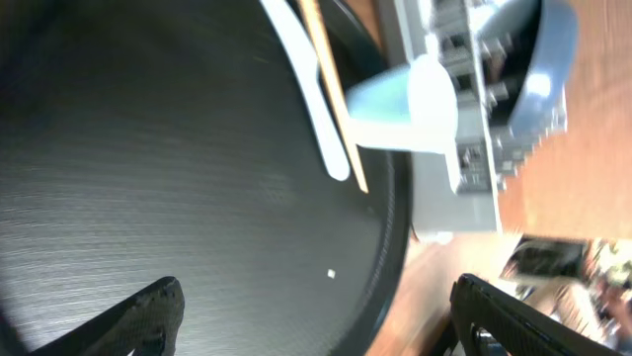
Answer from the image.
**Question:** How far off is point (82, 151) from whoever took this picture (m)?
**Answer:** Approx. 0.167m.

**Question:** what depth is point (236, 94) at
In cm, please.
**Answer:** Approx. 23.3cm.

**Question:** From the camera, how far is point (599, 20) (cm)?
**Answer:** Approx. 60.3cm.

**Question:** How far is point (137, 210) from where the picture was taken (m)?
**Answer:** Approx. 0.186m.

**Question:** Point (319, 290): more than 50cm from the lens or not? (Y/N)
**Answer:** N.

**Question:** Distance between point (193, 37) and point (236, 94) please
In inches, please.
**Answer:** Approx. 1.8in.

